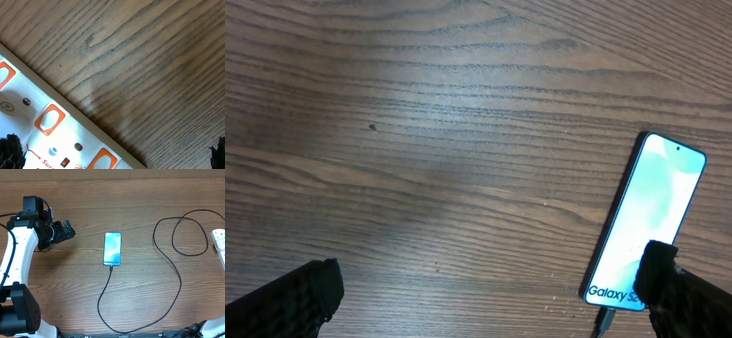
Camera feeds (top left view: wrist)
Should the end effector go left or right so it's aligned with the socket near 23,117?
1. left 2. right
1. left
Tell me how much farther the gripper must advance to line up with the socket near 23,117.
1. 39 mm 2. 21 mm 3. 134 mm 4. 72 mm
1. 39 mm
